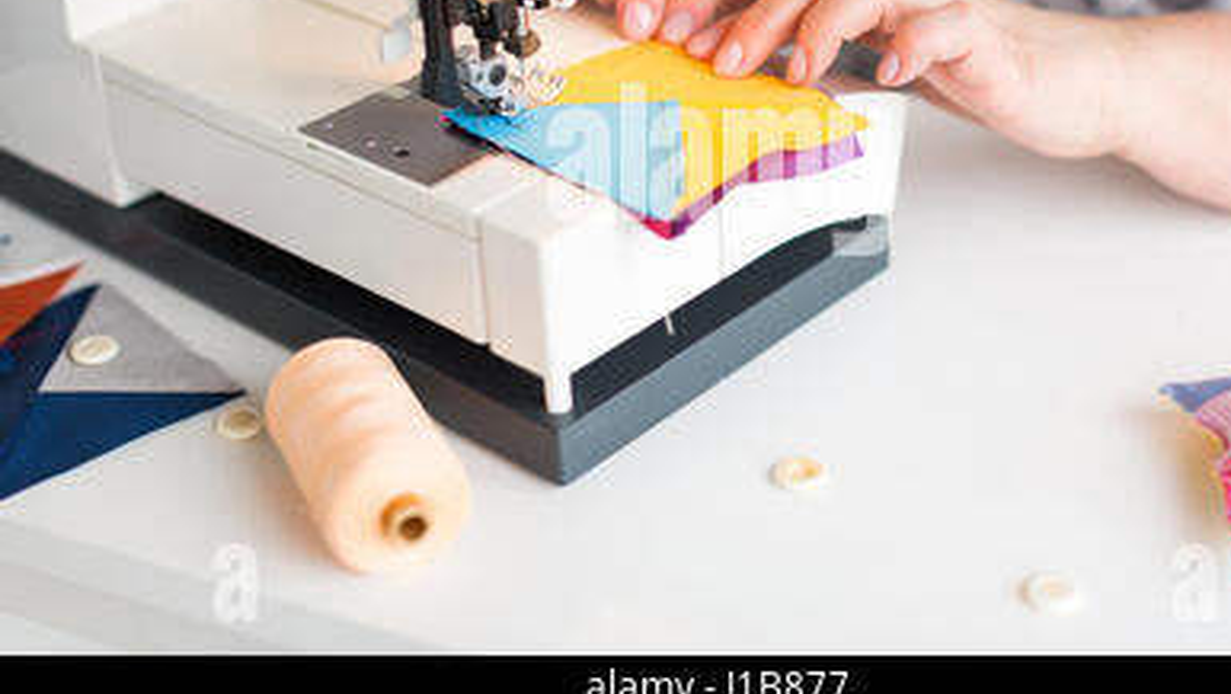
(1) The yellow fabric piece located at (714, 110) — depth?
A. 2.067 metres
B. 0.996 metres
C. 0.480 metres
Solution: B.
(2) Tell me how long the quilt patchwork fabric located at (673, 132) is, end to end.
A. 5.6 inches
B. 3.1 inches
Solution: A.
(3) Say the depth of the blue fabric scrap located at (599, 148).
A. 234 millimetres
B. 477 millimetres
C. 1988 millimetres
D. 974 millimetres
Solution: D.
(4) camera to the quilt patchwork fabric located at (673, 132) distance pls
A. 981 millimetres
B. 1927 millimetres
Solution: A.
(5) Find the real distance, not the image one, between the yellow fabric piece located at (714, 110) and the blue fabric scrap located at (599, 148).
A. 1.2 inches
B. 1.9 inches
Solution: B.
